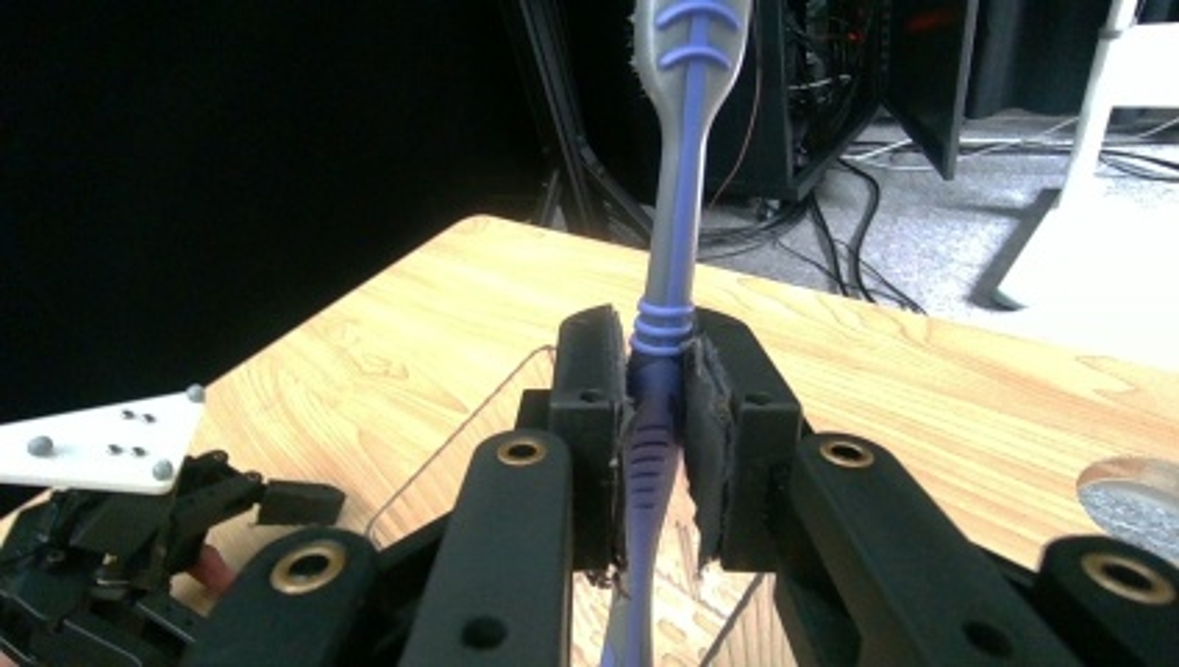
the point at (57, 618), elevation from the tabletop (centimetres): 9.4
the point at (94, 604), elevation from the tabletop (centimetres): 8.4
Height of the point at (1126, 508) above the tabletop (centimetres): 0.0
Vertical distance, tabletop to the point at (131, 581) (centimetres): 8.3
